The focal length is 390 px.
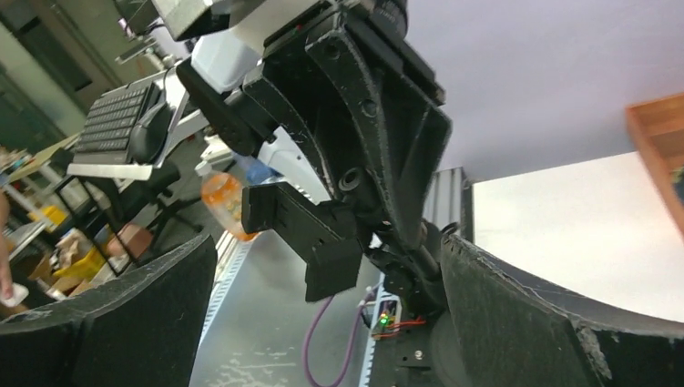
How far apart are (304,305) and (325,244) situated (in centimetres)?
52.9

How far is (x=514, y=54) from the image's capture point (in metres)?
0.62

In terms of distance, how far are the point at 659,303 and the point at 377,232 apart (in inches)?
15.94

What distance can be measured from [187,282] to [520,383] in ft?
0.30

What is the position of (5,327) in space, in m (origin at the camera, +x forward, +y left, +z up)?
(0.060, 0.054, -0.021)

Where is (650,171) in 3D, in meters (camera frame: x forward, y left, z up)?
(0.561, -0.434, 0.030)

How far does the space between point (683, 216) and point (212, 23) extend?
0.55 m

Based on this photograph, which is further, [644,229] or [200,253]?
[644,229]

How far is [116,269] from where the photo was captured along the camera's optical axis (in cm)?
272.8

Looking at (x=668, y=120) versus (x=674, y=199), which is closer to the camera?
(x=674, y=199)

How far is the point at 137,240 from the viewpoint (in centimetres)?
289.0

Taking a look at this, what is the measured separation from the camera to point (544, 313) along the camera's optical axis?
0.255ft

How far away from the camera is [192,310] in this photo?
12.1 cm

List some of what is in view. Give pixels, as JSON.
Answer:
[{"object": "clamp", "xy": [311, 242]}]

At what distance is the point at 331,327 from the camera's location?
609 millimetres

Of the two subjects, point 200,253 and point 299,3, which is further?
point 299,3

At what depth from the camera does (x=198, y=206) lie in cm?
307.5

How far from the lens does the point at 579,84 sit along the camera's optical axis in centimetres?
63.1
